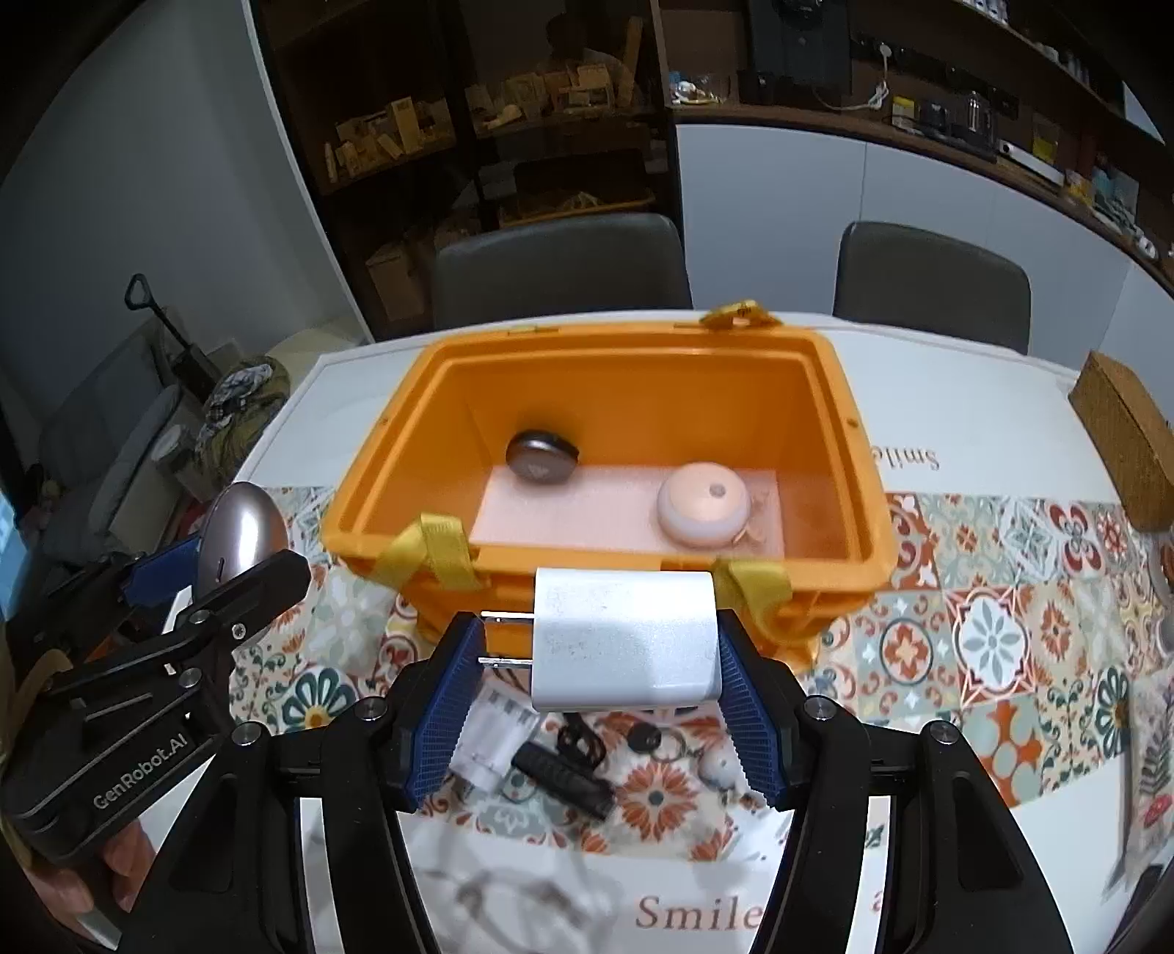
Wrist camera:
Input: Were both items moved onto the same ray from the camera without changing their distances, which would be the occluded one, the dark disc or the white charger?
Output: The dark disc.
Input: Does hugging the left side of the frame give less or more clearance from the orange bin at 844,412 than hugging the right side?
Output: More.
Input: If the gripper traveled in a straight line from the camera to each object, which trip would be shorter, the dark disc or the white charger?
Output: The white charger.
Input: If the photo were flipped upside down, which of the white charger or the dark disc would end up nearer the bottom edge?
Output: The dark disc.
